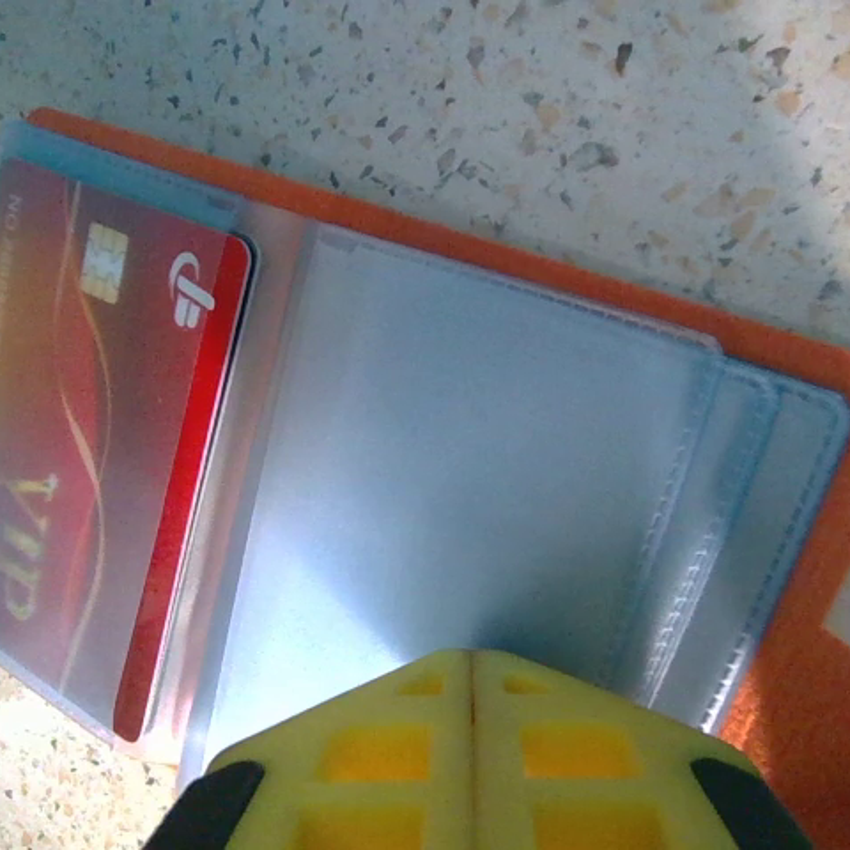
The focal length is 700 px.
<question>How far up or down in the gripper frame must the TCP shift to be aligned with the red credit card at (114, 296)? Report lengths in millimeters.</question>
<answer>up by 44</answer>
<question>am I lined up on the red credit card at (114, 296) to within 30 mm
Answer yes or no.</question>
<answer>no</answer>
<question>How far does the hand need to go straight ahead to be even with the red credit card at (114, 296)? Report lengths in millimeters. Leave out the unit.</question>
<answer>37</answer>
